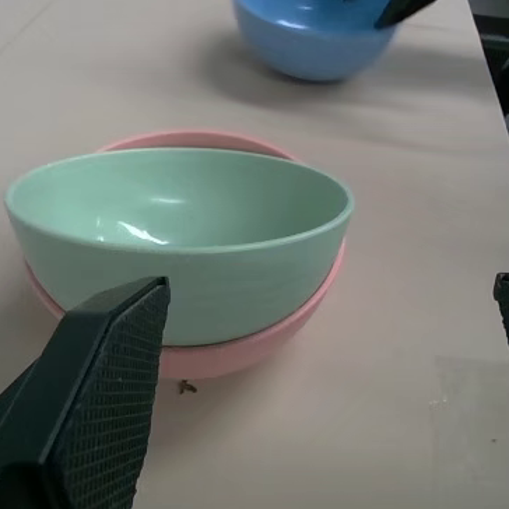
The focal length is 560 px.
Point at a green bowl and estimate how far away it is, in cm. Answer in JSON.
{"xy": [178, 234], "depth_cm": 27.2}
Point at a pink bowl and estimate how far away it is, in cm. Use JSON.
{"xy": [256, 346], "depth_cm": 20.3}
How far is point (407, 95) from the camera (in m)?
0.433
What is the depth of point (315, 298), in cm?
21.7
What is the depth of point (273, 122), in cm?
39.3
